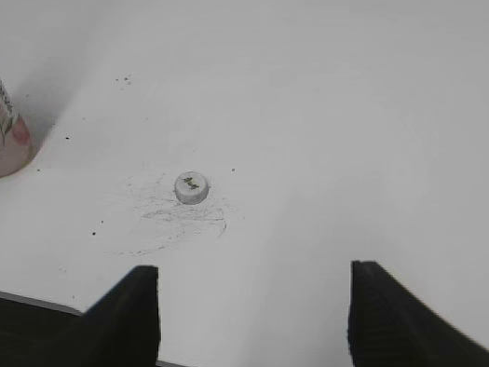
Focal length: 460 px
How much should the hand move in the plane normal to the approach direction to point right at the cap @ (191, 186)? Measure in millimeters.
55 mm to the left; 85 mm down
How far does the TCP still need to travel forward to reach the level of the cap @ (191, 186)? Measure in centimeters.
28.7 cm
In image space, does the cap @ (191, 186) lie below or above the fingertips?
above
